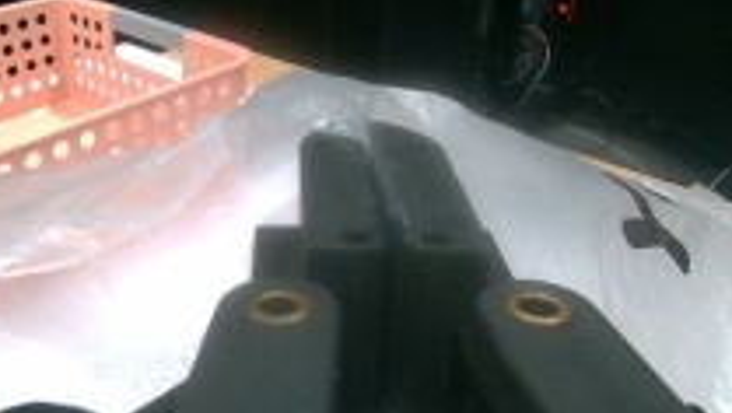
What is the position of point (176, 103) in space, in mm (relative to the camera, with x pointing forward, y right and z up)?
(400, -102, 56)

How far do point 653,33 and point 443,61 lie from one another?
0.574 m

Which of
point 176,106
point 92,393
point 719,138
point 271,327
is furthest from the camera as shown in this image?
point 719,138

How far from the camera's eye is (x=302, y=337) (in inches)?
2.69

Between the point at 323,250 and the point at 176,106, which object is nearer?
the point at 323,250

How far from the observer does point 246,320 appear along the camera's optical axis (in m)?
0.070

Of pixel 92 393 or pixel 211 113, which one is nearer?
pixel 92 393

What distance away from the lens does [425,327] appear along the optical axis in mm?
82

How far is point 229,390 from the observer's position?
61 millimetres

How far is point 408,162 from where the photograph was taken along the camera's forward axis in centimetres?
10.5

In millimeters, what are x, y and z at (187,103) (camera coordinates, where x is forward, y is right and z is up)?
(407, -98, 56)

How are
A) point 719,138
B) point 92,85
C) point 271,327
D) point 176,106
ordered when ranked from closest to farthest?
point 271,327
point 176,106
point 92,85
point 719,138

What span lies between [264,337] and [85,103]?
53.0cm

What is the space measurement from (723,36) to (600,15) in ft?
1.171

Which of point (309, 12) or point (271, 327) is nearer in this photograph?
point (271, 327)

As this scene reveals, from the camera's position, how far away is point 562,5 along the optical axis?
2.024 m

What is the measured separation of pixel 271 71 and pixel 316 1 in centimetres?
90.7

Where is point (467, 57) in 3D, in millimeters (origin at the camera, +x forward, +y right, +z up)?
(1767, 230, 345)

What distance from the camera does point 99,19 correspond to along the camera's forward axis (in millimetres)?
511

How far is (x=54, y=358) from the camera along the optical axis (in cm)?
32.9

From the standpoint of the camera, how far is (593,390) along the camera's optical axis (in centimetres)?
6.3

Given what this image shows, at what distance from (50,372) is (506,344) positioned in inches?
11.77
